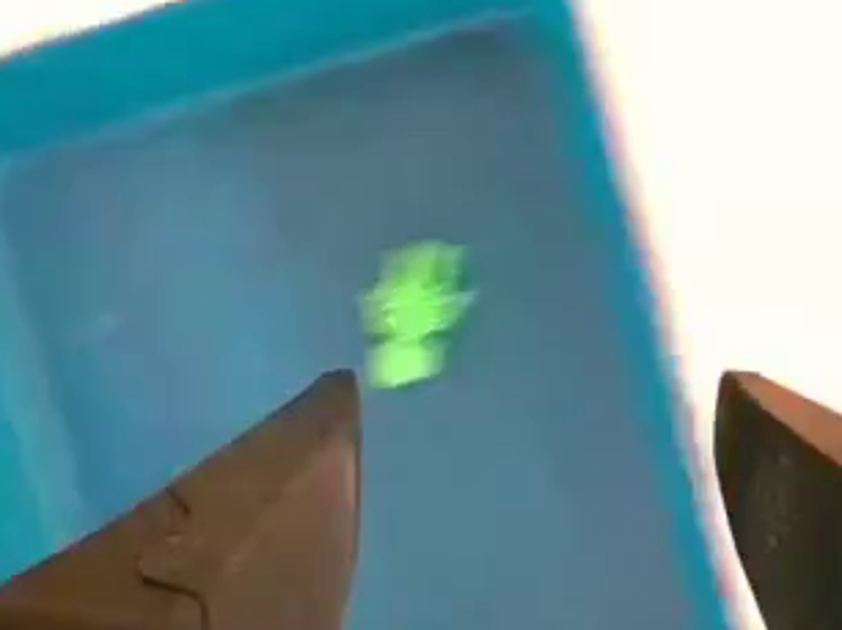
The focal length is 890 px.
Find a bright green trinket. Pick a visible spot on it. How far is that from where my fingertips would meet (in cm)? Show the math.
Where the fingertips would meet: pixel (554, 407), depth ≈ 10.9 cm
Bright green trinket: pixel (414, 315), depth ≈ 23.5 cm
Forward = object depth - fingertip depth = 23.5 - 10.9 = 12.6 cm
Right of the fingertips ≈ -2.5 cm
Down from the fingertips ≈ -0.3 cm
Distance = sqrt(forward^2 + right^2 + down^2) = sqrt(12.6^2 + (-2.5)^2 + (-0.3)^2) = 12.8 cm
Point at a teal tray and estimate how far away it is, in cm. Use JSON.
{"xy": [122, 337], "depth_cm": 24.7}
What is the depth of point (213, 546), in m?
0.063
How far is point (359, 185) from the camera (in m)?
0.234
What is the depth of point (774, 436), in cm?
8.8
